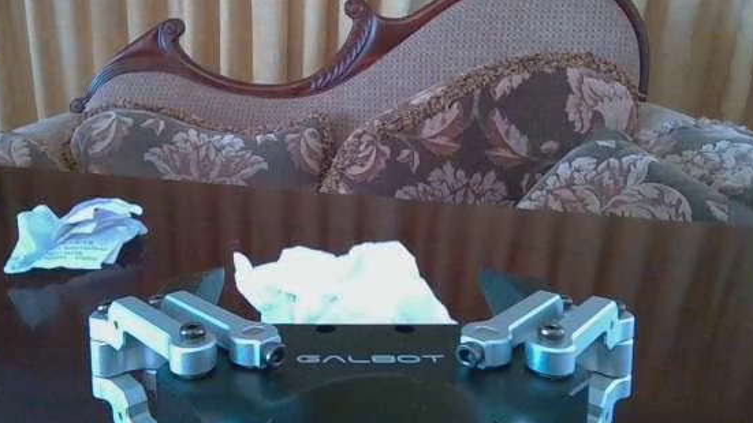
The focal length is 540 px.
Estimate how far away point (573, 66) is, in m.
1.224
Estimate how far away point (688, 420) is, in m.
0.201
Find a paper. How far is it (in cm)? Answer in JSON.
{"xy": [88, 239], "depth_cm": 29.8}
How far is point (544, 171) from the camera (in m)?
1.225
